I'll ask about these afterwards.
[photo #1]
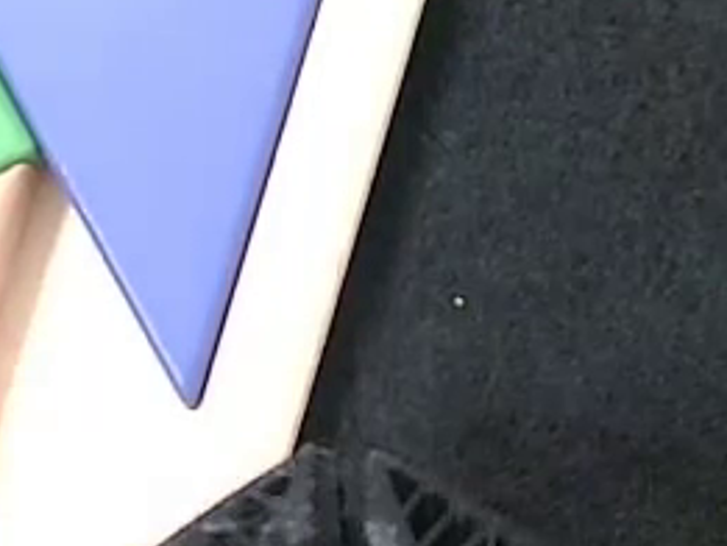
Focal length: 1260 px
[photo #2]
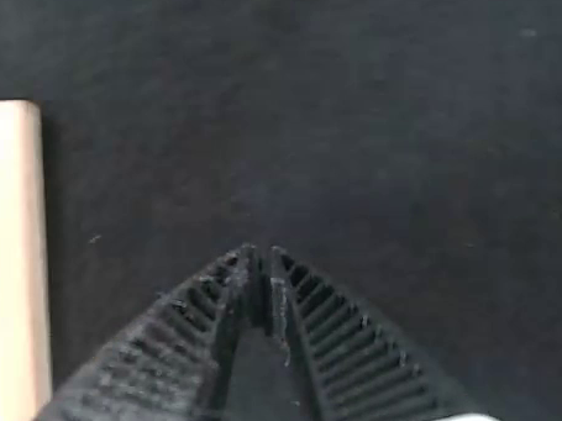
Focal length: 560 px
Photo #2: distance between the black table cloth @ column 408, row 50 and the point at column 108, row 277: 10 cm
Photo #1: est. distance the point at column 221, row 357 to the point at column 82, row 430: 2 cm
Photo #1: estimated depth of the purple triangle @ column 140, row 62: 14 cm
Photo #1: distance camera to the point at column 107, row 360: 14 cm
